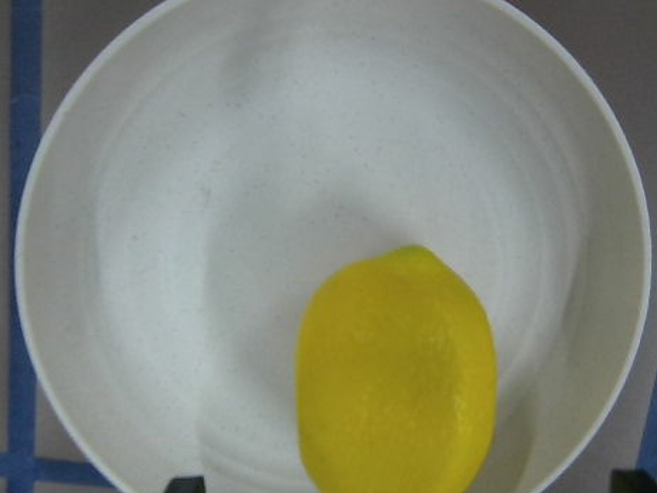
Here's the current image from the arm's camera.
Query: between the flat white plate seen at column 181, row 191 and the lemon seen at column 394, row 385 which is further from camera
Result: The flat white plate is farther.
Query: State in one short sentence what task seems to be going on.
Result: The gripper seems to be picking up a lemon from a white dish or placing it there.
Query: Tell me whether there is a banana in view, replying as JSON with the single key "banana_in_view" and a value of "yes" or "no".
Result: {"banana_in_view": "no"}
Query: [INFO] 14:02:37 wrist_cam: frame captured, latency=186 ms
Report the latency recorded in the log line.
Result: 186 ms
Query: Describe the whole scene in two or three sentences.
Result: A yellow lemon sits in a round, off-white dish, seen from above. The dish rests on a greyish surface marked with blue lines. Small dark tips, likely the gripper's fingers, show at the bottom edge of the photo.
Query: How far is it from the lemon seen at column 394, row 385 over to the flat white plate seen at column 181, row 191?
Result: Around 9.7 centimetres, point to point.
